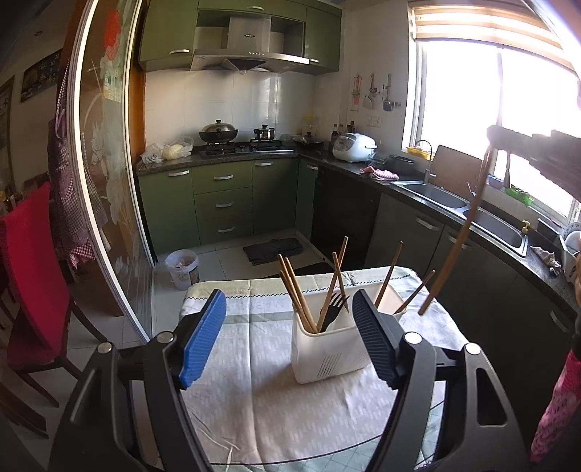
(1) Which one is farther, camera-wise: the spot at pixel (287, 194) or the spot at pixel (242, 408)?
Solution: The spot at pixel (287, 194)
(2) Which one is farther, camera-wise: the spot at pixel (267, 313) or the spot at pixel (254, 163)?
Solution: The spot at pixel (254, 163)
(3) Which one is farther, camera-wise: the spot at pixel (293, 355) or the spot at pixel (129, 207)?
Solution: The spot at pixel (129, 207)
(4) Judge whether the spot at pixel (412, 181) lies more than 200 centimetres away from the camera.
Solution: No
